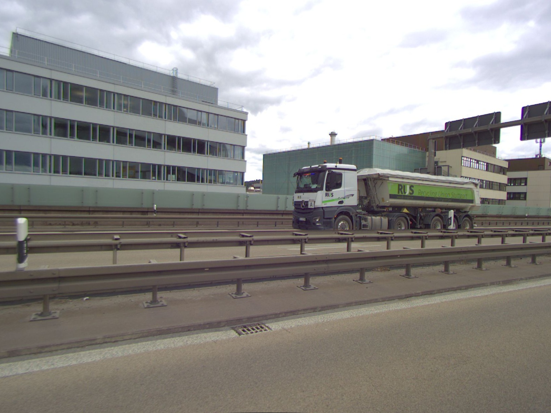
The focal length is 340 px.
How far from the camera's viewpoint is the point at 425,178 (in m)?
18.0

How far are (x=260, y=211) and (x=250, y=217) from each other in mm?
1907

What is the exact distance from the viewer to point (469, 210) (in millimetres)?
20501

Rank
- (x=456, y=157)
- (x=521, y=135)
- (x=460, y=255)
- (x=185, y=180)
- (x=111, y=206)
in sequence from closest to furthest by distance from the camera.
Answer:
(x=460, y=255) → (x=111, y=206) → (x=521, y=135) → (x=185, y=180) → (x=456, y=157)

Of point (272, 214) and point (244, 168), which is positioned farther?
point (244, 168)

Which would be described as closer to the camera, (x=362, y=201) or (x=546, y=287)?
(x=546, y=287)

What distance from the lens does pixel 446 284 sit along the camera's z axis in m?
6.77

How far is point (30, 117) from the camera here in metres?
33.0

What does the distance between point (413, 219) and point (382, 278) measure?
12142mm

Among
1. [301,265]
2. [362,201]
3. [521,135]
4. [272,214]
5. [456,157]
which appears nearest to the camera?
[301,265]

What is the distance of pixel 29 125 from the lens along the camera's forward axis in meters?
32.9

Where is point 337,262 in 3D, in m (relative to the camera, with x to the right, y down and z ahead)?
(1.11, 0.97, 6.06)

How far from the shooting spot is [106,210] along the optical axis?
60.3 ft

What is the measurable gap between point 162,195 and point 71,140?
2222 cm

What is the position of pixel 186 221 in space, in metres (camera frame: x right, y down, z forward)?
(-5.42, 0.86, 20.53)

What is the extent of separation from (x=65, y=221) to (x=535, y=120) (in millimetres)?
31246

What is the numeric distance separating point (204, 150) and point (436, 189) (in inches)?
1310

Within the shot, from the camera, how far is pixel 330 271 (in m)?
7.09

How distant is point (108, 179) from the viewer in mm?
37751

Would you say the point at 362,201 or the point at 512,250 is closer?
the point at 512,250

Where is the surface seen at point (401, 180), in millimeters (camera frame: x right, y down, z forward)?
(6381, -1272, 17309)

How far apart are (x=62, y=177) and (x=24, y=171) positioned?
124 inches

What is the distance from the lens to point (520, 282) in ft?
24.2
